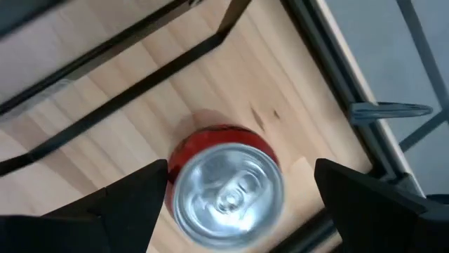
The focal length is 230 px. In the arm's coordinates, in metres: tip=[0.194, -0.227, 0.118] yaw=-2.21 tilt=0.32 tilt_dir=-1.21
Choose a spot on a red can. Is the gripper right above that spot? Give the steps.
Red can: pixel (228, 190)
Spot straight below the gripper: (245, 166)
Error right in the picture: about -0.007 m
Error up in the picture: about -0.012 m
Picture right, in the arm's axes = (cos(yaw), sin(yaw)) = (cos(-2.21), sin(-2.21)) = (-0.597, -0.803)
Picture up, in the arm's axes = (-sin(yaw), cos(yaw)) = (0.803, -0.597)
Move = error right * picture right + error up * picture up = -0.007 * (-0.597, -0.803) + (-0.012) * (0.803, -0.597) = (-0.005, 0.013) m
Goal = tip + move = (0.194, -0.227) + (-0.005, 0.013) = (0.189, -0.214) m
Distance to move = sqrt((-0.005)^2 + 0.013^2) = 0.014 m
Lined up (within 0.02 m)? 0.014 < 0.02, so yes
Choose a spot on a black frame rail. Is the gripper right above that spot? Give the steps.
Black frame rail: pixel (330, 42)
Spot straight below the gripper: (245, 166)
Error right in the picture: about 0.111 m
Error up in the picture: about 0.090 m
Picture right, in the arm's axes = (cos(yaw), sin(yaw)) = (cos(-2.21), sin(-2.21)) = (-0.597, -0.803)
Picture up, in the arm's axes = (-sin(yaw), cos(yaw)) = (0.803, -0.597)
Move = error right * picture right + error up * picture up = 0.111 * (-0.597, -0.803) + 0.090 * (0.803, -0.597) = (0.006, -0.143) m
Goal = tip + move = (0.194, -0.227) + (0.006, -0.143) = (0.200, -0.370) m
Distance to move = sqrt(0.006^2 + (-0.143)^2) = 0.143 m
Lined up (within 0.02 m)? 0.143 >= 0.02, so no
